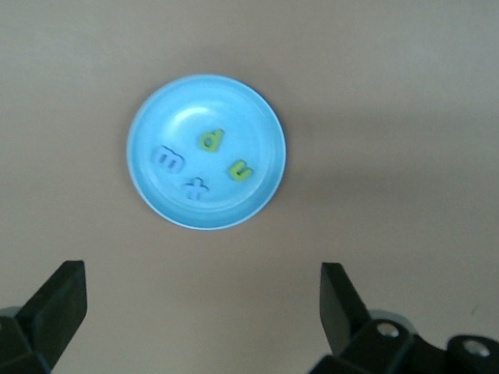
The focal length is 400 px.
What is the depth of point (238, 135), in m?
0.530
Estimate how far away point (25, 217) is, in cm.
53.9
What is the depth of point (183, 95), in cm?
51.5
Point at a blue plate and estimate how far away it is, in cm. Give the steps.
Location: (207, 149)
Edges: (127, 152), (285, 152)
Span in pixels = 285 − 127 = 158 px
Actual span ≈ 20.0 cm
Depth = focal length × actual span ÷ span in pixels = 400 × 20.0 ÷ 158 = 50.6 cm
